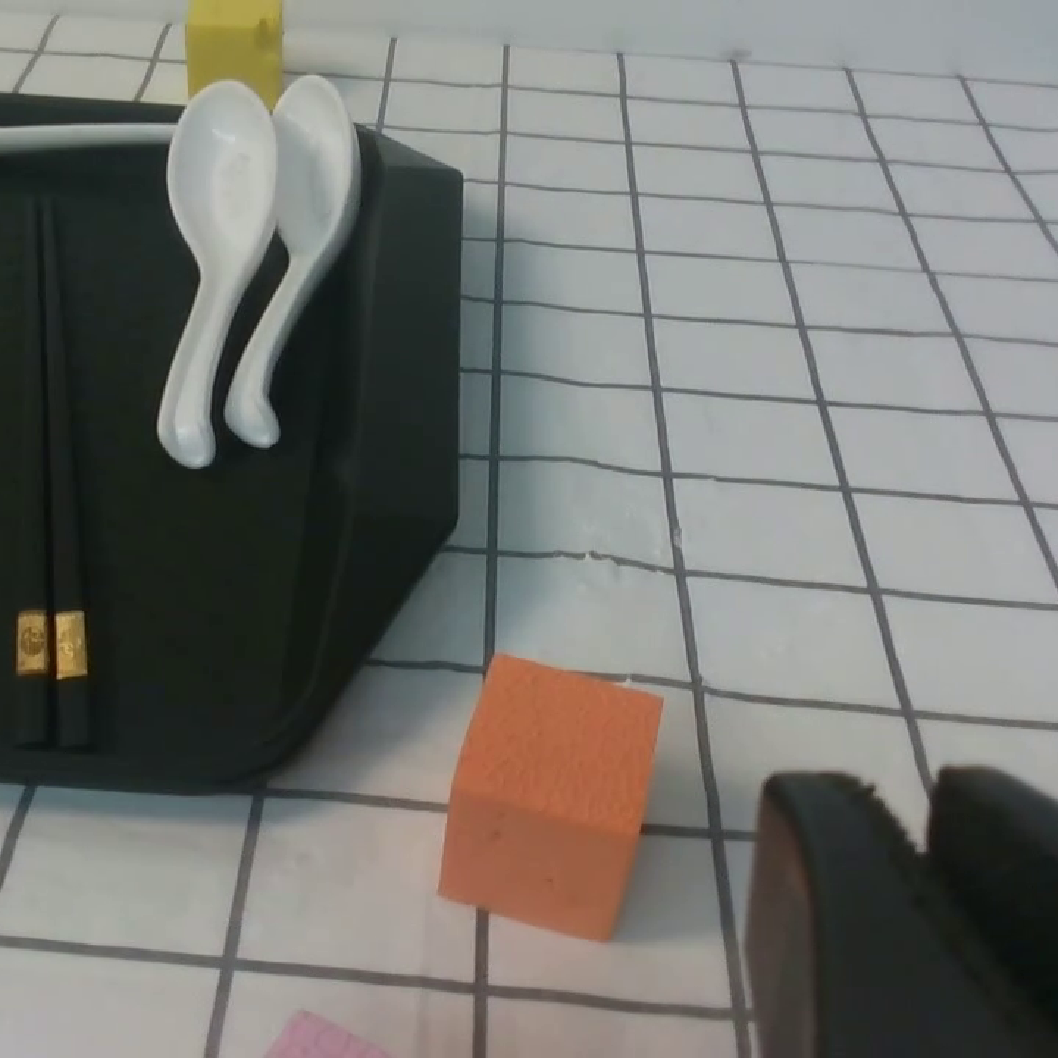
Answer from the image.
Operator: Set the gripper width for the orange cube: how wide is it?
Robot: ~3.4 centimetres
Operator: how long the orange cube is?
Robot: ~4.9 centimetres
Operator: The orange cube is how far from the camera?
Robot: ~23.6 centimetres
